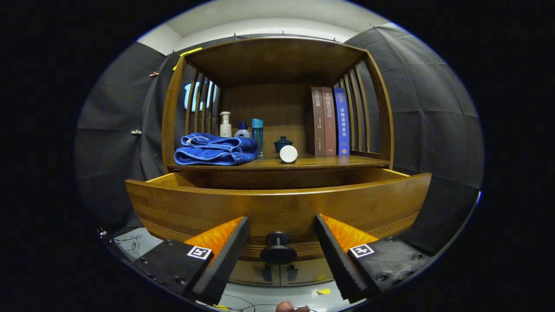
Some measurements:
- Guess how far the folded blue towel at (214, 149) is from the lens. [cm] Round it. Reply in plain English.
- It's 28 cm away.
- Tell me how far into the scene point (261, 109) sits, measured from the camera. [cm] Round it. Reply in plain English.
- It's roughly 58 cm from the lens.
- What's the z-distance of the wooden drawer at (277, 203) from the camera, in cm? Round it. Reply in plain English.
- Estimated at 15 cm.
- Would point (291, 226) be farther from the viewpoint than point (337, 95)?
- no
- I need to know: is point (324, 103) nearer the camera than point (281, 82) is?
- yes
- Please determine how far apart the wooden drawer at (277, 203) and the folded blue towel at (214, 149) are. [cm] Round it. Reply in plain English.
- Close to 20 cm.
